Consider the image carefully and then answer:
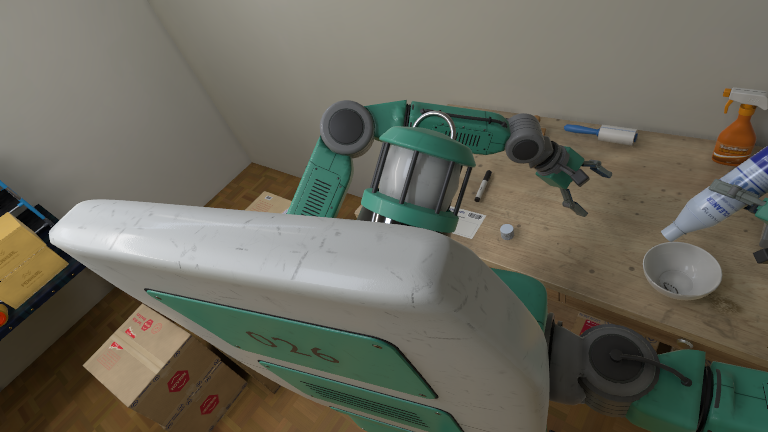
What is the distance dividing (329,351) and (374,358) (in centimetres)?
5.0

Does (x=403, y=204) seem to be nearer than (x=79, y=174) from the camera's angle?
Yes

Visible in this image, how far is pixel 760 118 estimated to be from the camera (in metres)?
1.172

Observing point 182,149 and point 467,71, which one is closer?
point 467,71

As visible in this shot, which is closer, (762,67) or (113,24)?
(762,67)

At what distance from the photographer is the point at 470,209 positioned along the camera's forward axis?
1.368 m

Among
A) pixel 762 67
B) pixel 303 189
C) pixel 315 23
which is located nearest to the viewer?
pixel 303 189

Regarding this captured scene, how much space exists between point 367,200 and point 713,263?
871 mm

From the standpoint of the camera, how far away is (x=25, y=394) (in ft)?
8.338

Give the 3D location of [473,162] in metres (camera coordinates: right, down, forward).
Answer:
(0.116, -0.069, 0.560)

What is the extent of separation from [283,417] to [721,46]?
2097mm

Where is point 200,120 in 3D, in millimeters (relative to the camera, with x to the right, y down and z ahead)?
(-1330, -692, 3138)

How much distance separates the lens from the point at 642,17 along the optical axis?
3.817 feet

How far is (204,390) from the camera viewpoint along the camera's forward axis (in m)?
1.955

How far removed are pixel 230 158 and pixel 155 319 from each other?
1740 millimetres

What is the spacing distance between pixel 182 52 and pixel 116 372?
206.9 cm

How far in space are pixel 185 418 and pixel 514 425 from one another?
6.330 ft

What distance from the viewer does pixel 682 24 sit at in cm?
112.2

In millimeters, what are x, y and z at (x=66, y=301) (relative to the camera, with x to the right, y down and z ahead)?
(-2029, 546, 2766)

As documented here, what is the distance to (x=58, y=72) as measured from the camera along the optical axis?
242.1 cm

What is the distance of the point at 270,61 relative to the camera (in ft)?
7.729

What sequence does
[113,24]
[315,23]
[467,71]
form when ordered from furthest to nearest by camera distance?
1. [113,24]
2. [315,23]
3. [467,71]

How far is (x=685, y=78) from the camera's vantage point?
47.61 inches
